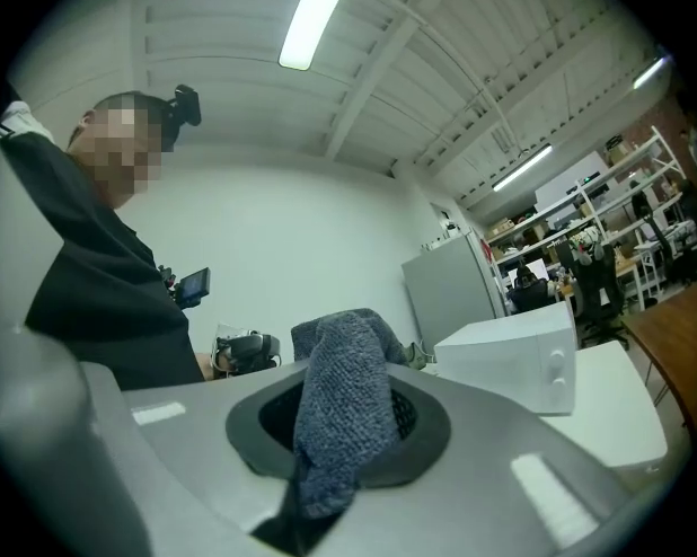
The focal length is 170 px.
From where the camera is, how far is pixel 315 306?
0.771 metres

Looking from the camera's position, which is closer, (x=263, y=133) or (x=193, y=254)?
(x=193, y=254)

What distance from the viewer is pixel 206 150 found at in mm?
689

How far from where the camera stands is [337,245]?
0.943 metres

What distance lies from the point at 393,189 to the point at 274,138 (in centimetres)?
108.9

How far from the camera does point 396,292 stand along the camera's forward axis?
105.8 centimetres

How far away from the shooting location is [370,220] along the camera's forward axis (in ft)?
3.785

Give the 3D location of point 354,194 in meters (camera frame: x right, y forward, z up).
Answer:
(0.046, 1.161, 0.610)

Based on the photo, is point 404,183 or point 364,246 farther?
point 404,183

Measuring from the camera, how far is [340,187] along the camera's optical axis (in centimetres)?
111.0

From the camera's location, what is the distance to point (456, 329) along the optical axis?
687mm

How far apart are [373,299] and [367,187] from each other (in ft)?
2.968

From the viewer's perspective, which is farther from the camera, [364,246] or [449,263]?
[364,246]

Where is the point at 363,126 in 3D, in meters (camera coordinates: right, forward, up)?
(0.142, 1.233, 1.370)

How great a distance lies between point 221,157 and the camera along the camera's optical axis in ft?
2.395

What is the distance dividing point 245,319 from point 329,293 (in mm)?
398

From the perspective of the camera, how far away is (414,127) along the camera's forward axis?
4.276 feet

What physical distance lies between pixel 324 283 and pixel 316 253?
0.165 m

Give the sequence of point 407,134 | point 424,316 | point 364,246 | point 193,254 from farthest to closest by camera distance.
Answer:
point 407,134
point 364,246
point 424,316
point 193,254

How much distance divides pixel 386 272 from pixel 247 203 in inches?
34.84

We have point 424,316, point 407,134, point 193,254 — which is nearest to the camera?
point 193,254

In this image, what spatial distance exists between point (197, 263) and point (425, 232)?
1475 millimetres

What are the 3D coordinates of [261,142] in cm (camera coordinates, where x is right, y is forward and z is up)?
(-59.3, 89.9, 92.9)
